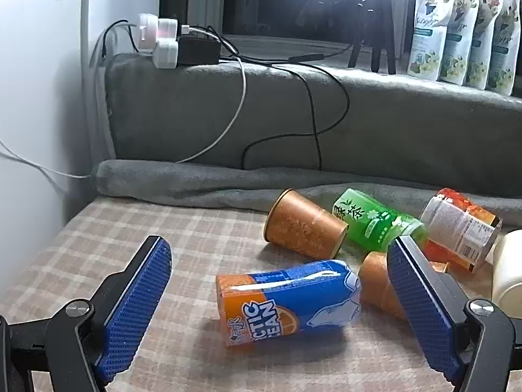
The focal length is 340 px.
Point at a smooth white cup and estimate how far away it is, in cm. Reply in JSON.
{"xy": [520, 286], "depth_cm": 25.8}
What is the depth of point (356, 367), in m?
0.244
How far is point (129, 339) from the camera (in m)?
0.075
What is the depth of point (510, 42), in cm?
57.2
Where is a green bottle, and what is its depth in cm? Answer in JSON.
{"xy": [374, 224], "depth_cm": 38.0}
